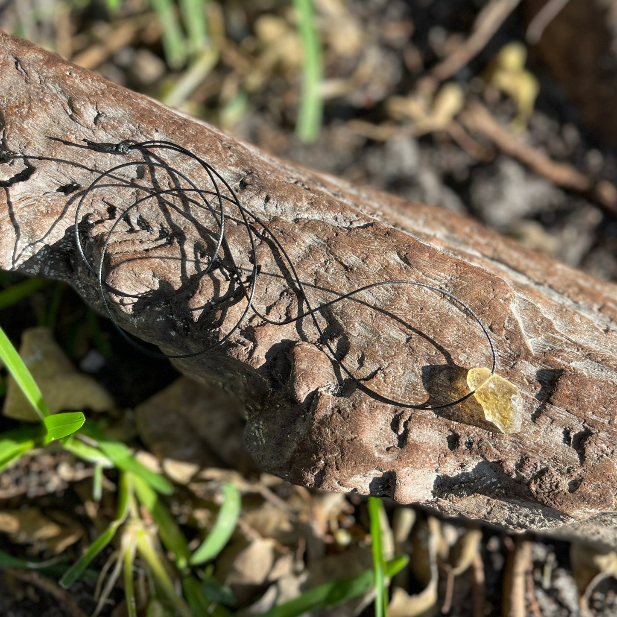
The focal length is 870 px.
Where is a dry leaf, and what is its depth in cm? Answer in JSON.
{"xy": [53, 381], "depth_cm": 31.6}
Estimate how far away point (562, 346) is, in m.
0.258
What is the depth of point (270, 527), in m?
0.322
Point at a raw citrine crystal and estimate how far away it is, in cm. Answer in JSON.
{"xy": [496, 399], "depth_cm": 24.7}
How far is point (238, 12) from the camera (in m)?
0.413
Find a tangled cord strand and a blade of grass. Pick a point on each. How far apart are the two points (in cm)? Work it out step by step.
Tangled cord strand: pixel (228, 253), depth ≈ 26.0 cm
Blade of grass: pixel (103, 536), depth ≈ 29.4 cm
Gap across the image ≈ 10.3 cm
Depth gap = 29.4 - 26.0 = 3.4 cm
Total distance = √(gap across the image² + depth gap²) = √(10.3² + 3.4²) = 10.8 cm
